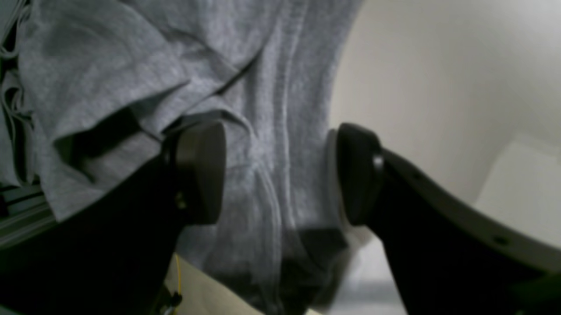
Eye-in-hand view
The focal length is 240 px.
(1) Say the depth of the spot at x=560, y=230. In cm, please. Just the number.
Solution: 9.5
